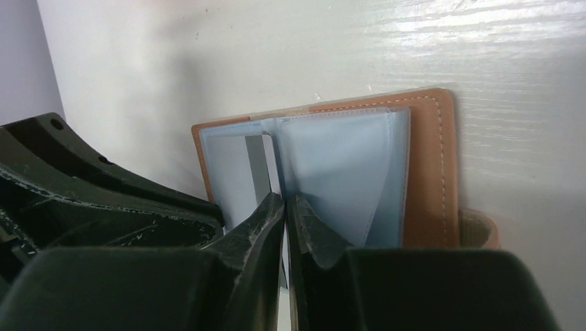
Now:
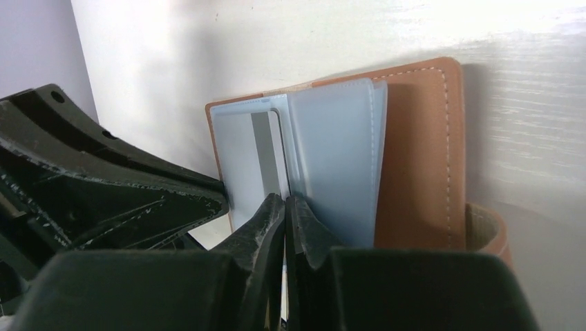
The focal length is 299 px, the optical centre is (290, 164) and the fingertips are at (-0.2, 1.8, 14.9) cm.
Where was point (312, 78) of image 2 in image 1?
[303, 103]
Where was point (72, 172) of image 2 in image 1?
[61, 196]
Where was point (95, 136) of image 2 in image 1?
[91, 161]
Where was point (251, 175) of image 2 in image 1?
[244, 195]
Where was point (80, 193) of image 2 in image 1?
[68, 218]
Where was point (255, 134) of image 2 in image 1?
[249, 155]
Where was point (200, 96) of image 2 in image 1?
[185, 120]
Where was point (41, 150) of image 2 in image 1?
[31, 175]
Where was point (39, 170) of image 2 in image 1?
[27, 194]
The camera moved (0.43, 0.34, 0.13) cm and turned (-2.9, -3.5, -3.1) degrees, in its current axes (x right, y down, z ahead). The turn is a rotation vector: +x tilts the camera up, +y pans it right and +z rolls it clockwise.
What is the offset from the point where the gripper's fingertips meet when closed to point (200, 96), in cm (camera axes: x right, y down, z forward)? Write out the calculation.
In image 1: (185, 120)
Lens distortion: small
Without the rotation = (185, 120) rotated by (2.9, 3.5, 3.1) degrees = (207, 100)
Shift in x = 207 − 200 = 7 px, too small to triangulate
Estimated depth ≈ 21.9 cm
Right of the camera = (x − centre x) × depth / focal length = (200 − 290) × 21.9 / 299 = -6.6 cm
Down from the camera = (y − centre y) × depth / focal length = (96 − 164) × 21.9 / 299 = -5.0 cm
Offset = (right, down, depth) − fingertips = (-6.6, -5.0, 21.9) − (-0.2, 1.8, 14.9) = (-6.4, -6.8, 7.0) cm
Between the fingers? no
